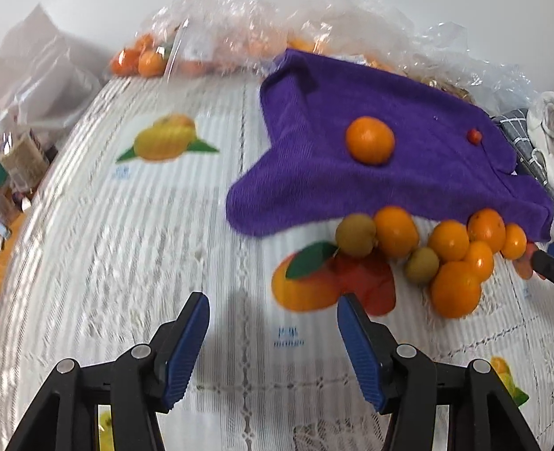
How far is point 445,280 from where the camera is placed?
0.149 m

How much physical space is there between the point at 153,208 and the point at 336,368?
155mm

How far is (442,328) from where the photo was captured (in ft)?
0.498

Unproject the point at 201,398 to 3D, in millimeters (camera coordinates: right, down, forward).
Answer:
(-38, 88, 115)

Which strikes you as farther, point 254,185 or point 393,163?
point 393,163

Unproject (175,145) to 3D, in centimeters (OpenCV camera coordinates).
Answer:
(-8.5, -6.7, 21.0)

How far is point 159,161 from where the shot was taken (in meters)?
0.198

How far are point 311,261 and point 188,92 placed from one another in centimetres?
22.2

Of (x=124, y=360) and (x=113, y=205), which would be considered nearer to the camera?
(x=124, y=360)

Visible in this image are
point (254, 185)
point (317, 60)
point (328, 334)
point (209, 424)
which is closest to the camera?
point (209, 424)

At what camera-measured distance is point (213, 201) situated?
18.5 centimetres

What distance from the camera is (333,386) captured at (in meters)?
0.127

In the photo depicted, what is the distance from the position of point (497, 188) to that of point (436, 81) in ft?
0.635

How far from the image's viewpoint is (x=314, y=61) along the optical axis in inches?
11.13

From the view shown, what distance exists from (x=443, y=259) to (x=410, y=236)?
0.111 ft

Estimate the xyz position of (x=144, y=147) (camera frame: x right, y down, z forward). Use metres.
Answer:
(-0.112, -0.066, 0.205)

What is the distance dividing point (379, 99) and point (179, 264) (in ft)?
0.997

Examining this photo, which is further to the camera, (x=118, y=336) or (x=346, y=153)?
(x=346, y=153)

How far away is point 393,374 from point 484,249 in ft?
0.512

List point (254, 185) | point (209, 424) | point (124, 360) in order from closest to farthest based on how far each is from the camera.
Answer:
point (124, 360)
point (209, 424)
point (254, 185)

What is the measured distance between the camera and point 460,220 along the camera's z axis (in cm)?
20.4

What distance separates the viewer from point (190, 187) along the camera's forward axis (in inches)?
7.45

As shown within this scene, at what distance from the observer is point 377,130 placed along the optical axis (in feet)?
0.656
